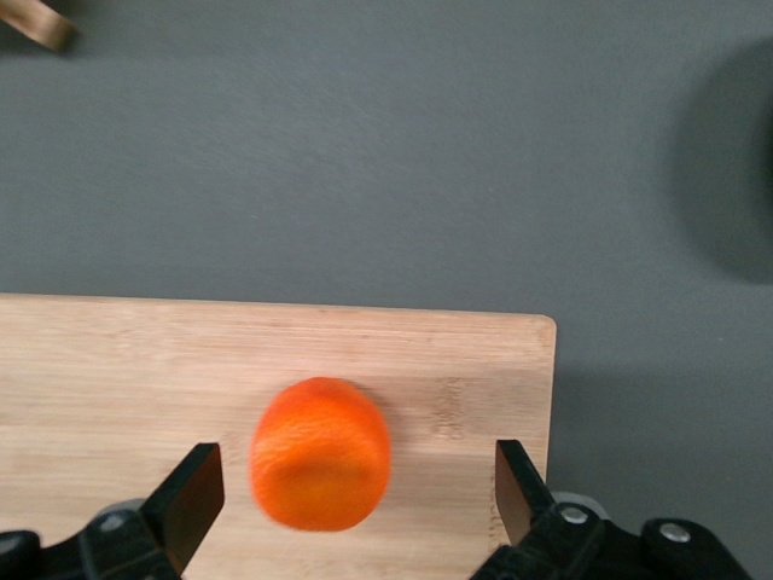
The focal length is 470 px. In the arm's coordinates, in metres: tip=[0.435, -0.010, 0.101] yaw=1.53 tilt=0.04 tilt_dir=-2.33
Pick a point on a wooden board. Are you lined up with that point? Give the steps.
Wooden board: at (145, 361)
Spot straight below the gripper: (372, 417)
Gap right in the image ≈ -0.131 m
Gap up in the image ≈ 0.021 m
Image right, in the arm's axes = (cos(yaw), sin(yaw)) = (cos(1.53), sin(1.53)) = (0.041, 0.999)
Image up, in the arm's axes = (-sin(yaw), cos(yaw)) = (-0.999, 0.041)
Move = gap right × image right + gap up × image up = -0.131 × (0.041, 0.999) + 0.021 × (-0.999, 0.041) = (-0.026, -0.130) m
Goal = tip + move = (0.435, -0.010) + (-0.026, -0.130) = (0.409, -0.140) m
Distance to move = √((-0.026)² + (-0.130)²) = 0.133 m
Lined up (within 0.02 m)? 0.133 ≥ 0.02, so no
